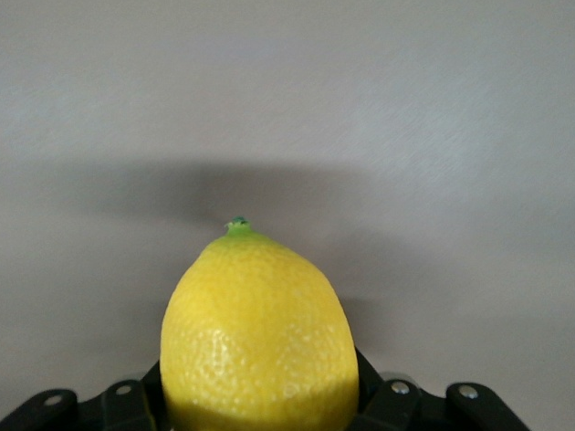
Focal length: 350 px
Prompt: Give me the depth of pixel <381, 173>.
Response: About 176 millimetres.

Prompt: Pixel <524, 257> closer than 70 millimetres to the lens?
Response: No.

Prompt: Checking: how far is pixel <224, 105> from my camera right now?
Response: About 178 millimetres.

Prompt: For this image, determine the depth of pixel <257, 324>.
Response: About 113 millimetres.

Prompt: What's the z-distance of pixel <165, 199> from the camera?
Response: About 188 millimetres.

